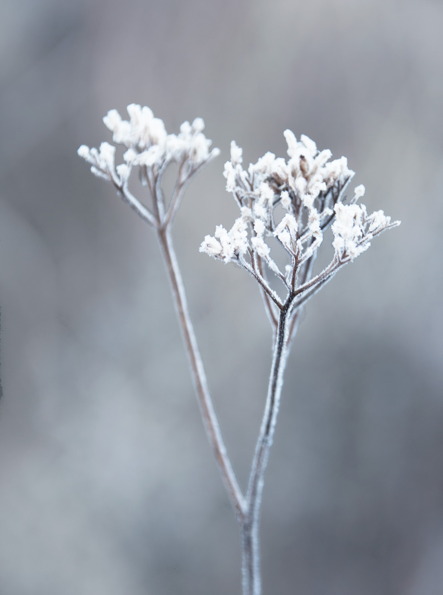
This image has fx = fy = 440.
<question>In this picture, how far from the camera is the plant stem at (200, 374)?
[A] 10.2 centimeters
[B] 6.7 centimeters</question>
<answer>B</answer>
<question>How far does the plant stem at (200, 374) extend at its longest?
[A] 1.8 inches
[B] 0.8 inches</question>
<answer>A</answer>
